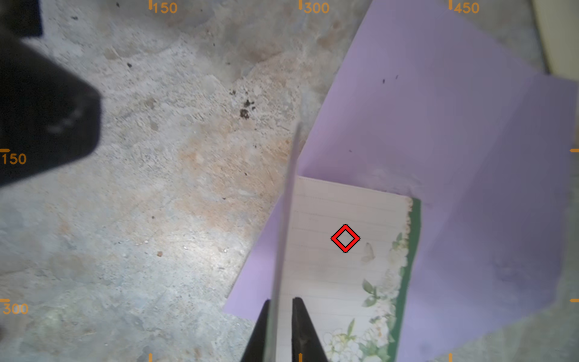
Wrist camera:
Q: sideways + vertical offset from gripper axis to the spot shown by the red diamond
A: right 4.5 centimetres, then up 0.3 centimetres
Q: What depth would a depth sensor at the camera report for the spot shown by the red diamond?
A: 13.5 centimetres
